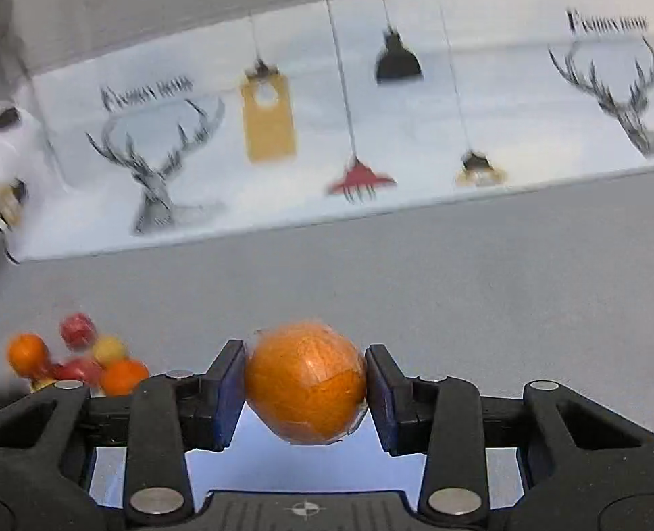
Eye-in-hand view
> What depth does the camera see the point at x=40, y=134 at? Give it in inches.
About 24.1 inches.
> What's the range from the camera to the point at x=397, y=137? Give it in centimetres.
About 58.1 centimetres.
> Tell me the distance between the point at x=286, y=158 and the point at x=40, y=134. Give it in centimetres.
About 35.6 centimetres.
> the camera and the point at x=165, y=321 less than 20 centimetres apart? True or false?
False.
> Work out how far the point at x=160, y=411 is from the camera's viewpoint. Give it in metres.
About 0.083 metres.
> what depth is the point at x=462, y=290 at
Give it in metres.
About 0.383 metres.
